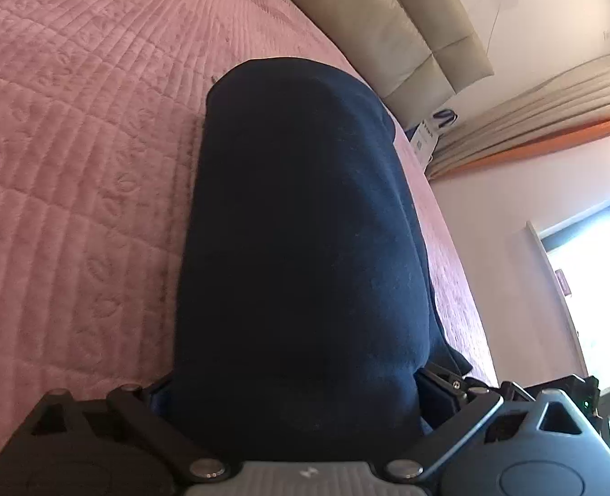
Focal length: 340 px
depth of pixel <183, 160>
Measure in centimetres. 19.6 centimetres
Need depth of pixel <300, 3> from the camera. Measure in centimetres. 94.6 centimetres
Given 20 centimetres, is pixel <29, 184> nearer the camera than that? Yes
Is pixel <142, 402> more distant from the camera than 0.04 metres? Yes
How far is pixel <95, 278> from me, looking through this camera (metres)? 0.118 metres
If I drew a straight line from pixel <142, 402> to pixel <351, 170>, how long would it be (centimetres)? 12.3 centimetres
